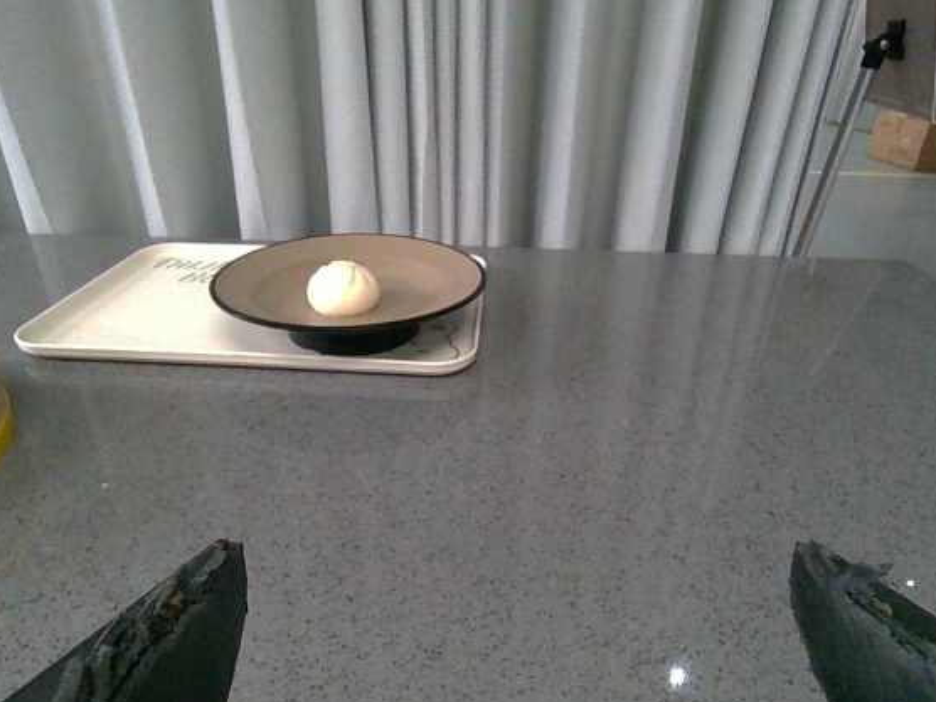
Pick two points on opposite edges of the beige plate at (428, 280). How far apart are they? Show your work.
Actual size ≈ 21.7 cm
Opposite edges: (212, 282), (483, 282)
Size in the image = 483 − 212 = 271 px
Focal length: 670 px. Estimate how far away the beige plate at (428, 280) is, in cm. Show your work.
Depth = focal length × actual size ÷ size in the image = 670 × 21.7 ÷ 271 = 53.6 cm
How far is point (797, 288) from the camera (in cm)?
67.7
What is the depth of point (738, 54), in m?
0.667
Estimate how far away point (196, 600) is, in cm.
8.4
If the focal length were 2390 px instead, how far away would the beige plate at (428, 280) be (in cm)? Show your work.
Depth = focal length × actual size ÷ size in the image = 2390 × 21.7 ÷ 271 = 191.4 cm
